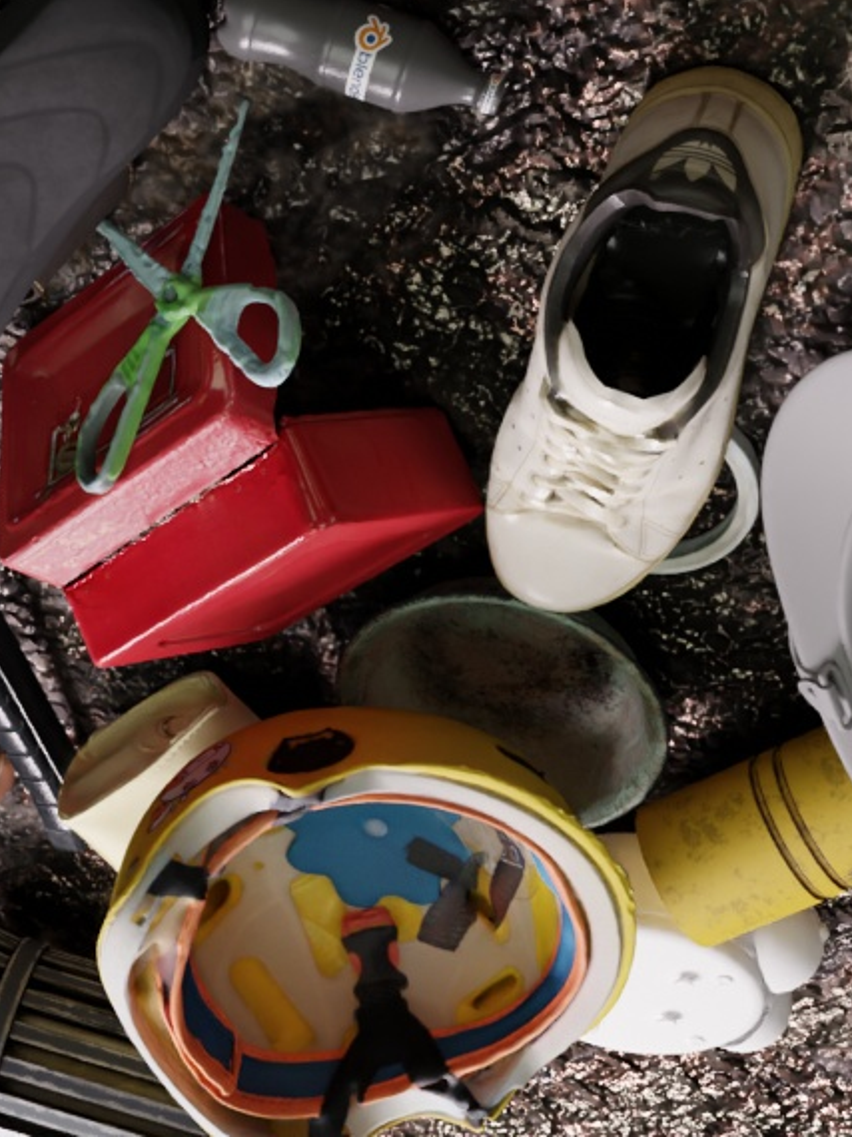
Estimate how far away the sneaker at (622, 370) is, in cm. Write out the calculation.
Edges: (680, 72), (612, 601)
Physical span across the view ≈ 20.4 cm
Apparent span = √((680 − 612)² + (601 − 72)²) = 533 px
Focal length ≈ 1830 px
Distance = focal length × physical span / apparent span = 1830 × 20.4 / 533 = 70.0 cm
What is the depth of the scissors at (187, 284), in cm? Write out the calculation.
Edges: (246, 105), (89, 493)
Physical span across the view ≈ 16.7 cm
Apparent span = √((246 − 89)² + (493 − 105)²) = 419 px
Distance = focal length × physical span / apparent span = 1830 × 16.7 / 419 = 72.9 cm
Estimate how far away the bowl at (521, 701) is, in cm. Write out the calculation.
Edges: (362, 627), (659, 777)
Physical span across the view ≈ 15.8 cm
Apparent span = √((659 − 362)² + (777 − 627)²) = 333 px
Distance = focal length × physical span / apparent span = 1830 × 15.8 / 333 = 86.8 cm
